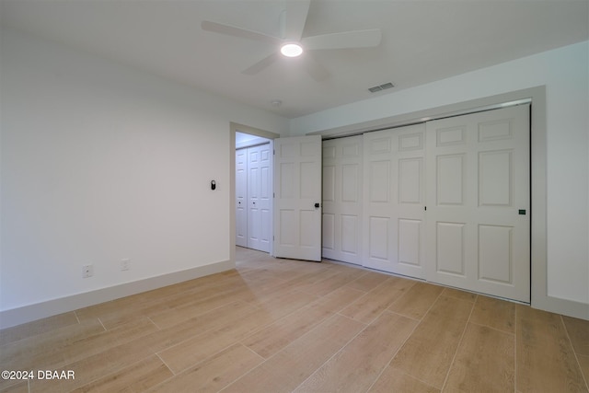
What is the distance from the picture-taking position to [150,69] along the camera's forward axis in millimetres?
2863

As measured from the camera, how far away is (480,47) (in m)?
2.39

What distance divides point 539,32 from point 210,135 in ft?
12.0

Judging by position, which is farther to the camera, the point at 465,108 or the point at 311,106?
the point at 311,106

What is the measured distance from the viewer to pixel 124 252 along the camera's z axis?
2768 mm

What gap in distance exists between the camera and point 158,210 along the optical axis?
119 inches

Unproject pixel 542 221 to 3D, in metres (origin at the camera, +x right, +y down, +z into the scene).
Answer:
(2.46, 0.25, 2.46)

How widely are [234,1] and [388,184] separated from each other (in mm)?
2820

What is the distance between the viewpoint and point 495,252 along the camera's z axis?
108 inches

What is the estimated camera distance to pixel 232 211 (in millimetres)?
3783

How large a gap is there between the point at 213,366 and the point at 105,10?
2760 millimetres

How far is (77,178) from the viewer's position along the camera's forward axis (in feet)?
8.09

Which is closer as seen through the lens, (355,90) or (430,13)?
(430,13)

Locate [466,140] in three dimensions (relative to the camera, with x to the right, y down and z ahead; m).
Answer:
(2.02, -0.66, 2.92)

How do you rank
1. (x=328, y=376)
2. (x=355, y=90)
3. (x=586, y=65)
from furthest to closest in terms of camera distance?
(x=355, y=90), (x=586, y=65), (x=328, y=376)

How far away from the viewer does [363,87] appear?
3.31 m

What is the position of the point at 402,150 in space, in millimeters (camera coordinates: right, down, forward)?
(1507, -641, 3461)

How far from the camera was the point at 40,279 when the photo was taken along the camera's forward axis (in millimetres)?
2281

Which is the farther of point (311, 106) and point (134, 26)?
point (311, 106)

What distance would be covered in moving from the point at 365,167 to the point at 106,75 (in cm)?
341

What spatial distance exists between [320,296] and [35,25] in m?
3.64

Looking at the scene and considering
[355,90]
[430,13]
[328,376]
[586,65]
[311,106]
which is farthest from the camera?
[311,106]

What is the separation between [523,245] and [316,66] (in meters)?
2.77
